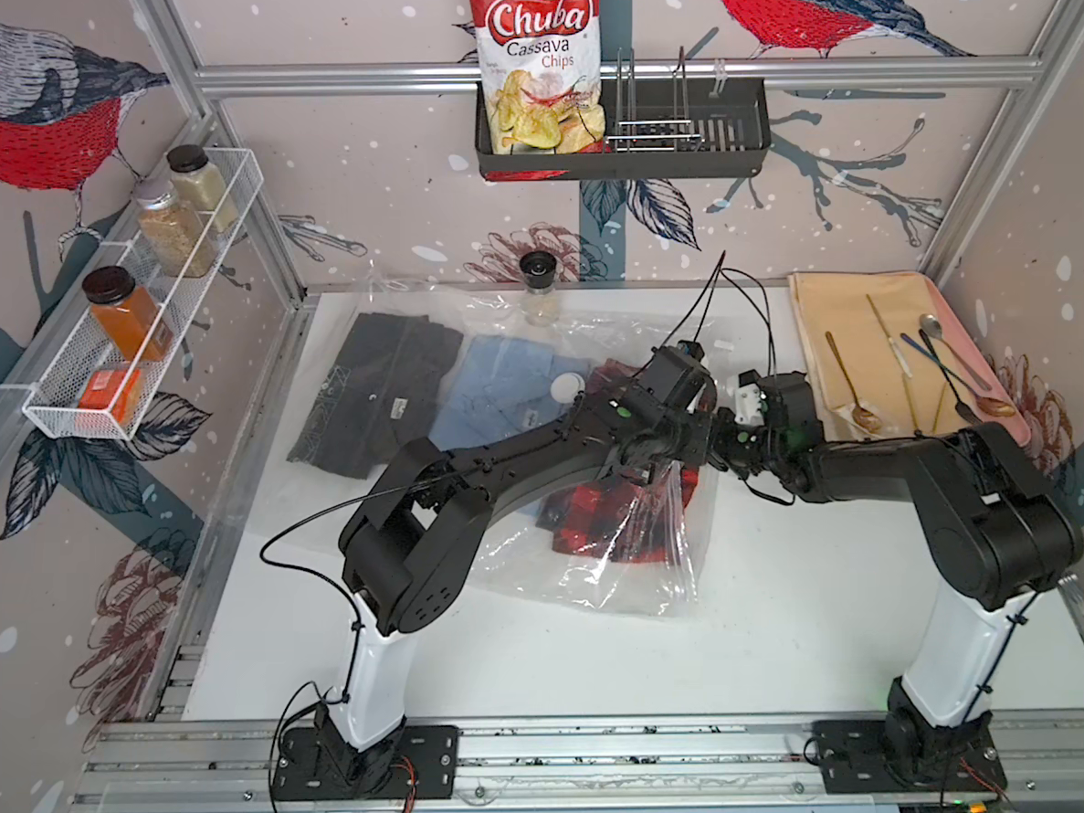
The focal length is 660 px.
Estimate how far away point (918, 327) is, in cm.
115.6
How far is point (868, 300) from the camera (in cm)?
120.5
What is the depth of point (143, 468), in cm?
86.6
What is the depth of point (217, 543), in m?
0.973
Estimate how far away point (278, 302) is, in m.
1.257
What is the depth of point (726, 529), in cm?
92.9
